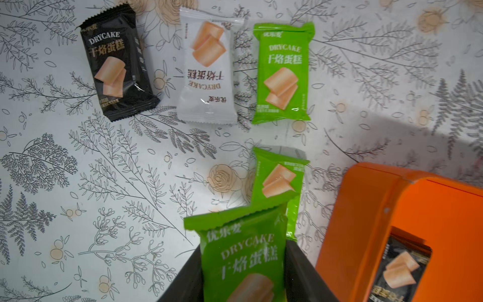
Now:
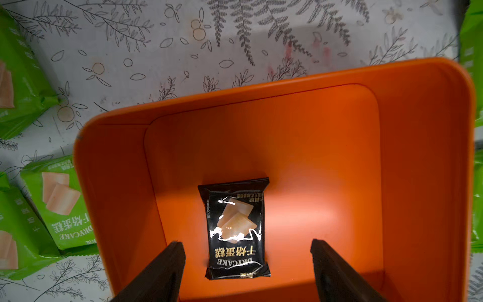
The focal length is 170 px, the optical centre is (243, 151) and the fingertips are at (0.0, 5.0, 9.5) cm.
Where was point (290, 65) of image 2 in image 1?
[476, 172]
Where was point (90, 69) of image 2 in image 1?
[334, 105]
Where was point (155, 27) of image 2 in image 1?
[395, 101]
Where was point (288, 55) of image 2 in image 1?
[477, 164]
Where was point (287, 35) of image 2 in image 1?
[482, 151]
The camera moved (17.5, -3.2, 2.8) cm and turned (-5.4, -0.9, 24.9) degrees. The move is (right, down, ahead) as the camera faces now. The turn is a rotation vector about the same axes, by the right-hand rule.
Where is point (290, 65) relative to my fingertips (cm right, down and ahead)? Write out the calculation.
Match in image 1: (476, 172)
Lens distortion: small
With the camera's turn undone = (476, 172) rotated by (5.4, 0.9, -24.9) degrees = (472, 52)
Parallax in x = 472 - 290 = 182 px
Pixels from centre = 472 - 243 = 229 px
Depth = (focal length · move right - pixels from centre · move ahead) / parallax = (170 · 17.5 - 229 · 2.8) / 182 = (2975 - 641.2) / 182 = 2333.8 / 182 = 12.8 cm
Right of the camera ≈ 3.5 cm
Down from the camera ≈ -6.2 cm
Offset = (right, down, depth) - fingertips = (3.5, -6.2, 12.8) - (0.0, 5.0, 9.5) = (3.5, -11.2, 3.3) cm
Is that point where the fingertips would close? no
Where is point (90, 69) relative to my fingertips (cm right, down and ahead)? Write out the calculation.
Match in image 1: (334, 105)
Lens distortion: small
With the camera's turn undone = (334, 105) rotated by (5.4, 0.9, -24.9) degrees = (308, 50)
Parallax in x = 308 - 90 = 218 px
Pixels from centre = 308 - 243 = 65 px
Depth = (focal length · move right - pixels from centre · move ahead) / parallax = (170 · 17.5 - 65 · 2.8) / 218 = (2975 - 182) / 218 = 2793 / 218 = 12.8 cm
Right of the camera ≈ -11.6 cm
Down from the camera ≈ -5.8 cm
Offset = (right, down, depth) - fingertips = (-11.6, -5.8, 12.8) - (0.0, 5.0, 9.5) = (-11.6, -10.8, 3.3) cm
Is that point where the fingertips would close? no
